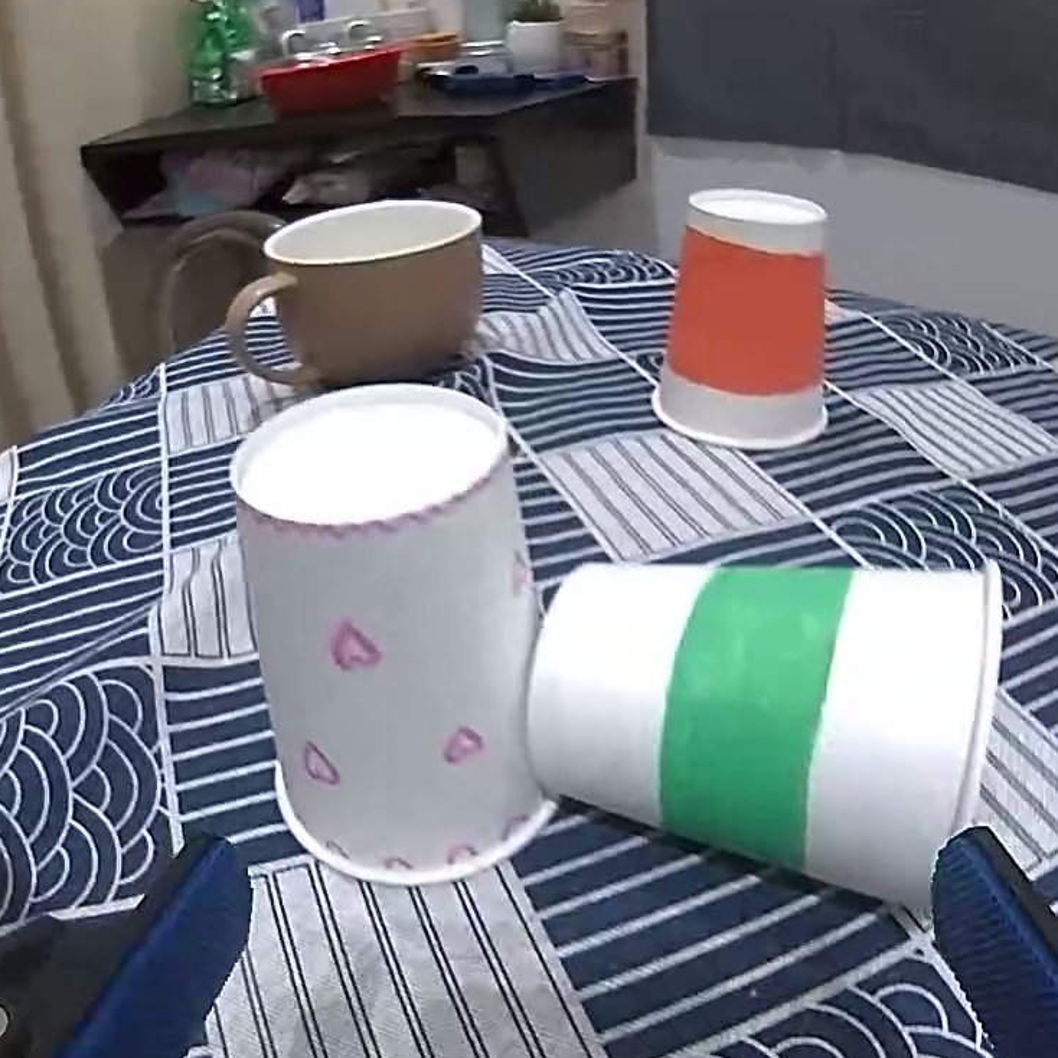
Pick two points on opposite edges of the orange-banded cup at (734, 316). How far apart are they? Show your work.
Physical size: about 5.8 cm
Edge pixels: (675, 306), (824, 332)
Size in pixels = sqrt((824 - 675)^2 + (332 - 306)^2) = 151 px
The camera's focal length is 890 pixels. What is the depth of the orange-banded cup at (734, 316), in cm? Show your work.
Distance from the camera = focal length * physical size / size in pixels = 890 * 5.8 / 151 = 34.2 cm
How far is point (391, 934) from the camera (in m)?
0.179
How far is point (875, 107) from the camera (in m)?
0.827
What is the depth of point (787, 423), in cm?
33.6
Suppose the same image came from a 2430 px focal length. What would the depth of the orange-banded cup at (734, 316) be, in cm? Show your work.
Distance from the camera = focal length * physical size / size in pixels = 2430 * 5.8 / 151 = 93.3 cm
